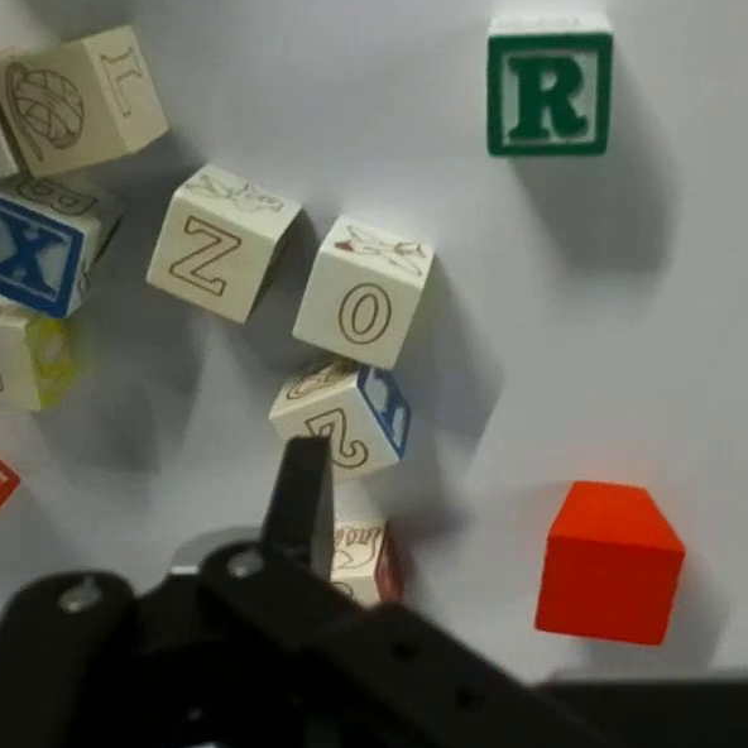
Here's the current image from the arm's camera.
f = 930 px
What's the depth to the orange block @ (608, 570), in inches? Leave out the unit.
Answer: 11.0
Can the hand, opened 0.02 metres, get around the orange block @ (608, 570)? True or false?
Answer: false
